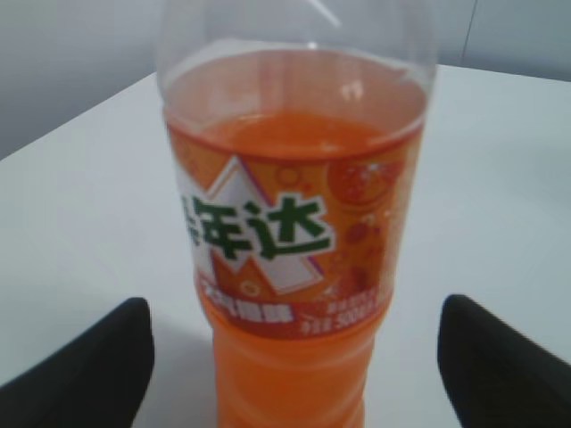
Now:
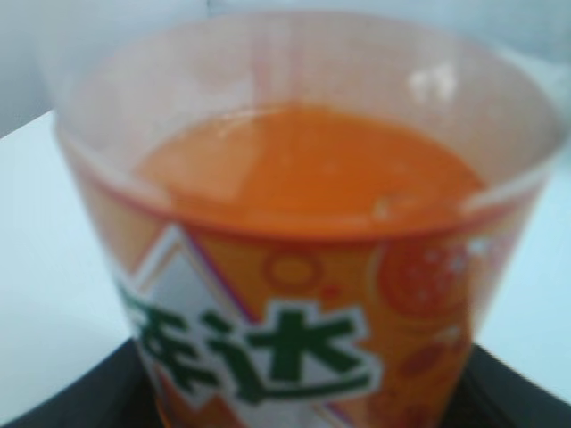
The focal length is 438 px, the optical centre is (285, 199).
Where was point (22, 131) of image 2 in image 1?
[47, 140]
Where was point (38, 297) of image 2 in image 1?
[76, 274]
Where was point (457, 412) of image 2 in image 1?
on the gripper
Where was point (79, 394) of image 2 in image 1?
on the gripper
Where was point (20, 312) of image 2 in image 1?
[62, 286]
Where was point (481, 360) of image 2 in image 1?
on the gripper
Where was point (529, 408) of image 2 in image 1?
on the gripper
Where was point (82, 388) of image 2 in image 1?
on the gripper
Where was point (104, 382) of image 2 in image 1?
on the gripper
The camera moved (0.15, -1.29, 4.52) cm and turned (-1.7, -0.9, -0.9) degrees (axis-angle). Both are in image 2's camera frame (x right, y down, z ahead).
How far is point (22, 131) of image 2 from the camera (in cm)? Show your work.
Same point in image 1: (47, 140)
Lens distortion: small
Corrected for the turn = (47, 140) rotated by (1.7, 0.9, 0.9) degrees = (56, 124)
Parallax in x = 56 − 22 = 34 px
Pixels from centre = 56 − 285 = -229 px
Depth = (focal length × move right − pixels from centre × move ahead) / parallax = (438 × 0.15 − (-229) × 4.52) / 34 = (65.7 − (-1035.08)) / 34 = 1100.78 / 34 = 32.4 cm
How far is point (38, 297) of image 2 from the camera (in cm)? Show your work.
Same point in image 1: (76, 274)
Lens distortion: small
Corrected for the turn = (76, 274) rotated by (1.7, 0.9, 0.9) degrees = (84, 257)
Parallax in x = 84 − 38 = 46 px
Pixels from centre = 84 − 285 = -201 px
Depth = (focal length × move right − pixels from centre × move ahead) / parallax = (438 × 0.15 − (-201) × 4.52) / 46 = (65.7 − (-908.52)) / 46 = 974.22 / 46 = 21.2 cm
